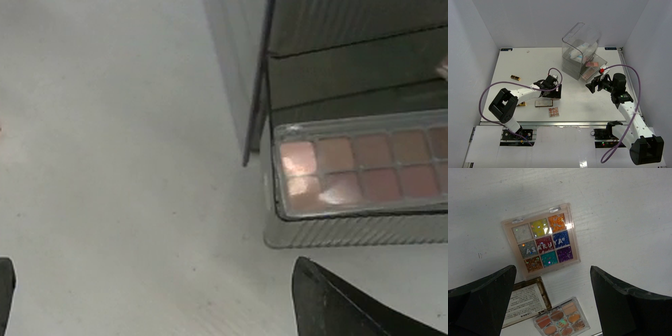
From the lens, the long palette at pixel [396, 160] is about 29.6 cm away.
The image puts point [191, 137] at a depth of 37.3 cm.
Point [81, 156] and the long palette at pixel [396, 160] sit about 20.4 cm from each other.
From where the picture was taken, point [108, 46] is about 40.4 cm away.
